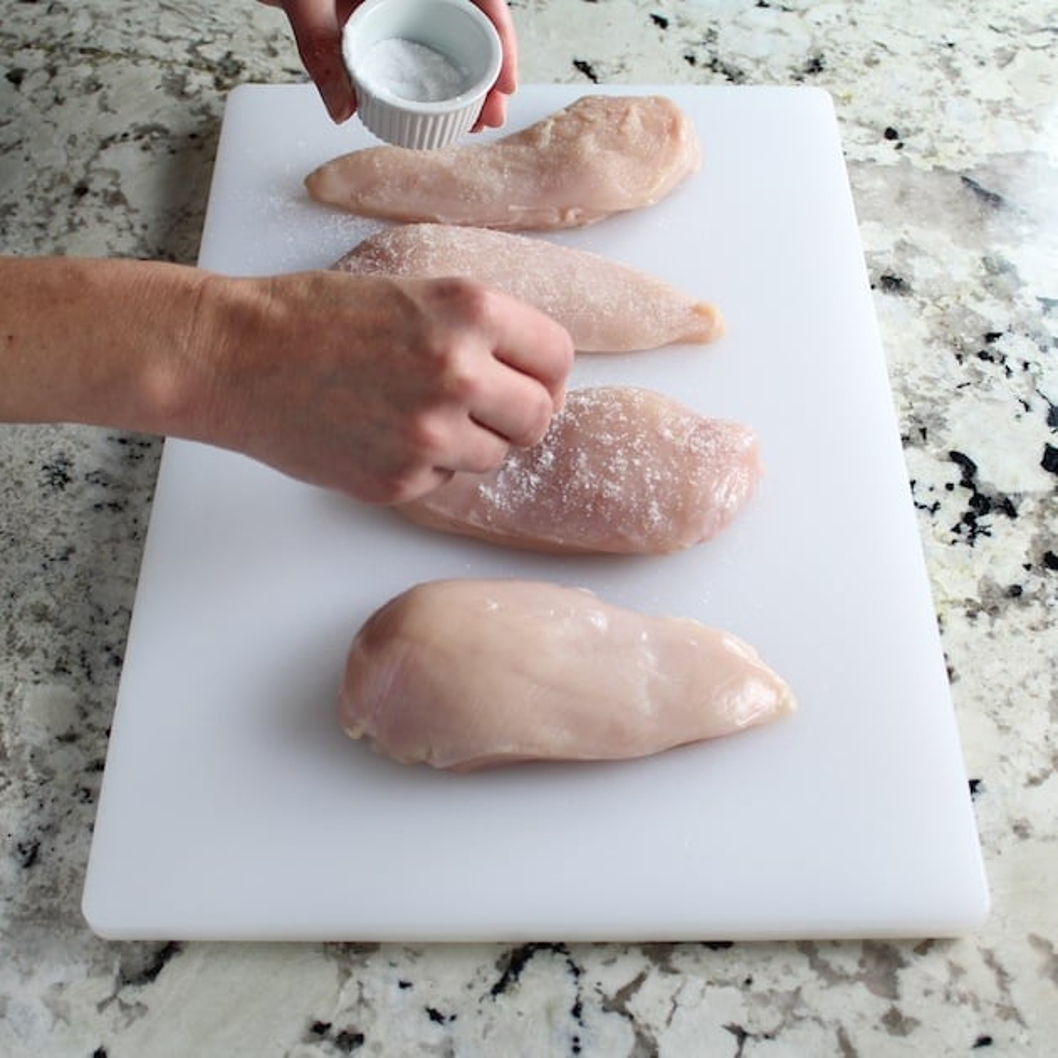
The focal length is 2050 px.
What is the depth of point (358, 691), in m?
0.76
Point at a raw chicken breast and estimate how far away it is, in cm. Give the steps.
Location: (544, 677)
Endpoints: (346, 670), (790, 691)
Apparent size = sqrt((790 - 346)^2 + (691 - 670)^2) = 444 px
Real size: about 16.4 cm
Distance from the camera = focal length * real size / apparent size = 2050 * 16.4 / 444 = 75.7 cm
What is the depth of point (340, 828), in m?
0.76
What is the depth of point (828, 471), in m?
0.85
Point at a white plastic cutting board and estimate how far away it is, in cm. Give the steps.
Location: (555, 832)
Endpoints: (91, 865), (897, 435)
Apparent size = sqrt((897 - 91)^2 + (865 - 435)^2) = 914 px
Real size: about 35.2 cm
Distance from the camera = focal length * real size / apparent size = 2050 * 35.2 / 914 = 78.9 cm
